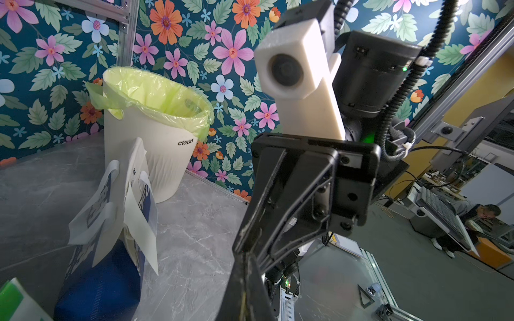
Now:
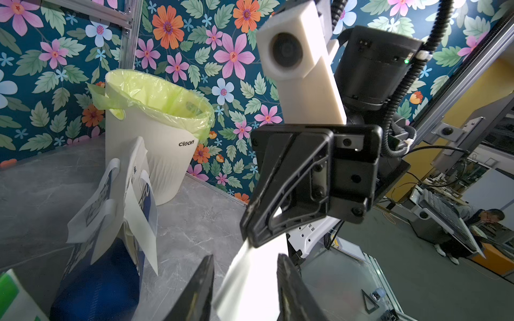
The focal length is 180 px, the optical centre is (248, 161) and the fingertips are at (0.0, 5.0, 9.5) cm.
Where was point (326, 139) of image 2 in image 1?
[331, 162]
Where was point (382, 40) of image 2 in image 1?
[379, 48]
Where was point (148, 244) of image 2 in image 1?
[148, 245]
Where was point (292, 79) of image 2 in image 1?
[292, 98]
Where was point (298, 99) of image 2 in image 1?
[297, 116]
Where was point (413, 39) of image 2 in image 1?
[411, 47]
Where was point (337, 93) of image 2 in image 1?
[336, 111]
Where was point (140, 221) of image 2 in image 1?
[140, 224]
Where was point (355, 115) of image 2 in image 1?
[353, 121]
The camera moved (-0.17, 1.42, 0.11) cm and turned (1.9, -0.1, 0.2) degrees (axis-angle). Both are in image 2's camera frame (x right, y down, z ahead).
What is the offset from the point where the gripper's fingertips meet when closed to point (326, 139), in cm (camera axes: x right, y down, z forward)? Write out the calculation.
Same point in image 1: (331, 162)
Lens distortion: small, but non-square pixels can throw off triangulation
Estimated depth ≈ 12.8 cm
Right of the camera = (x - centre x) · depth / focal length = (326 - 248) · 12.8 / 180 = 5.5 cm
Down from the camera = (y - centre y) · depth / focal length = (139 - 161) · 12.8 / 180 = -1.6 cm
From the fingertips = (right, down, depth) - fingertips = (5.5, -1.6, 12.8) - (0.0, 5.0, 9.5) = (5.5, -6.6, 3.3) cm
Is that point where the fingertips would close? no
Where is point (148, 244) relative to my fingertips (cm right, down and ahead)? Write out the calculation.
Same point in image 1: (148, 245)
Lens distortion: small
Without the rotation = (148, 245) rotated by (-1.9, 0.1, -0.2) degrees = (147, 253)
Shift in y = 253 - 244 = 9 px, too small to triangulate
Estimated depth ≈ 28.7 cm
Right of the camera ≈ -15.8 cm
Down from the camera ≈ 12.4 cm
From the fingertips = (right, down, depth) - fingertips = (-15.8, 12.4, 28.7) - (0.0, 5.0, 9.5) = (-15.8, 7.4, 19.2) cm
Is that point where the fingertips would close? no
